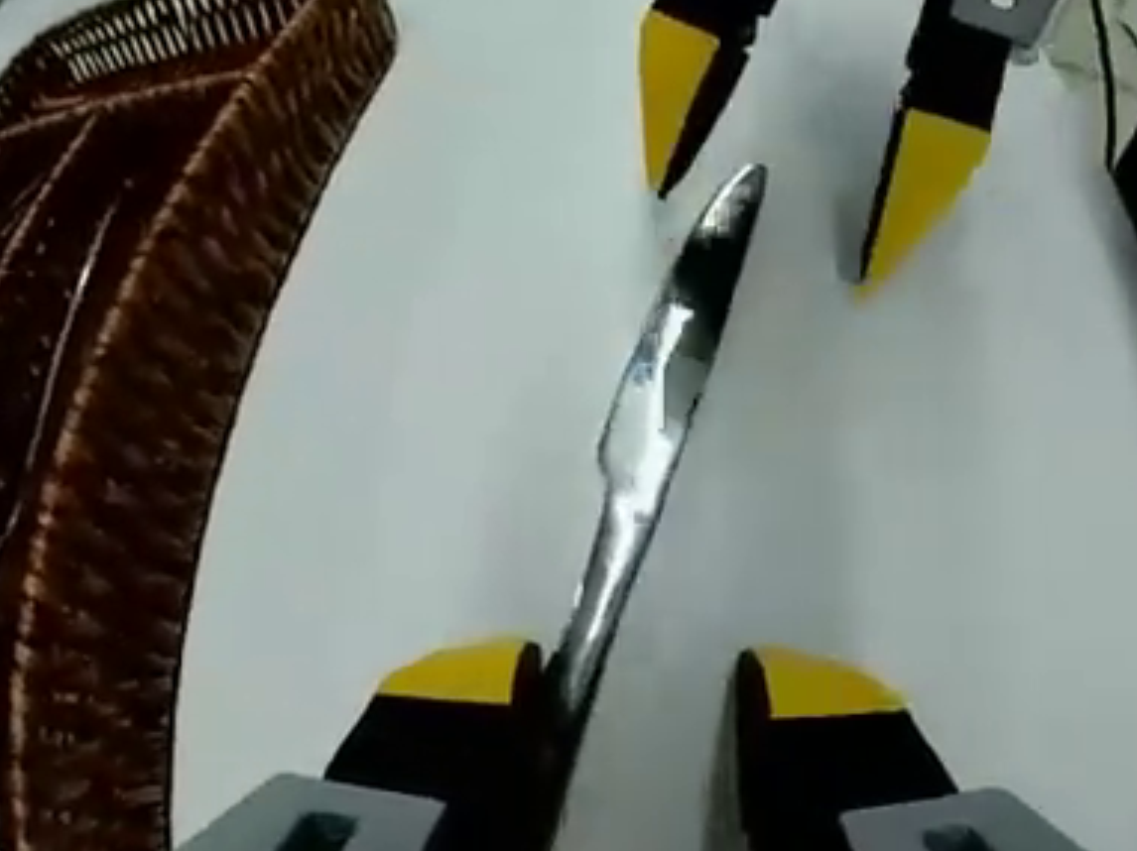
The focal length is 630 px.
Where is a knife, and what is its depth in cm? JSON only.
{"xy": [665, 376], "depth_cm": 14.5}
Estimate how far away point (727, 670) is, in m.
0.118
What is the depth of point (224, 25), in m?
0.216
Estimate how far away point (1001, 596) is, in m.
0.123
